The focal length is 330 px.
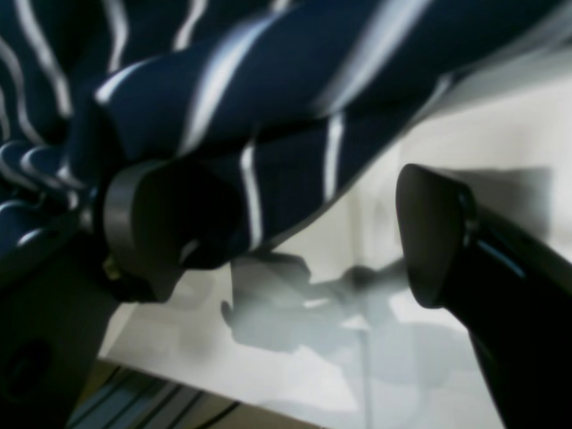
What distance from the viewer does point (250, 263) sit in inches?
5.95

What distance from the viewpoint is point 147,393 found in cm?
29.0

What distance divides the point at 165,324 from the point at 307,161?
145 mm

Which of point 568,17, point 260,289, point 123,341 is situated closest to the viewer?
point 568,17

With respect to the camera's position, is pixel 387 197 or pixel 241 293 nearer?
pixel 387 197

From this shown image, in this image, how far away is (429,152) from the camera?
3.79 inches

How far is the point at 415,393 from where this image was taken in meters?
0.136

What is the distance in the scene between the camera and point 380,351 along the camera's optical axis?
0.137 meters

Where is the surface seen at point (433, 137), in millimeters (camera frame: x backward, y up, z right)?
(-97, 23, 44)

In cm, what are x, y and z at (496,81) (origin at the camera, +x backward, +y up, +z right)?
(-9.2, 3.8, 5.9)

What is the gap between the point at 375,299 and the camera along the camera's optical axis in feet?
0.428

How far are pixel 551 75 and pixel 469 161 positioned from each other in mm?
29

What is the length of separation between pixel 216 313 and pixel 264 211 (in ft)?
0.284

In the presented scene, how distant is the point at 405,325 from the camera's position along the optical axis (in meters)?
0.129

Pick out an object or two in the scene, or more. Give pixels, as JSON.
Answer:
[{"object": "t-shirt", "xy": [263, 86]}]

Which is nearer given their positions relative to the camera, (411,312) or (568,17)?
(568,17)

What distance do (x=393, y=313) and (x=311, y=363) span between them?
0.165 ft

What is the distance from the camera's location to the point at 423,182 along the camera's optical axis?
81mm
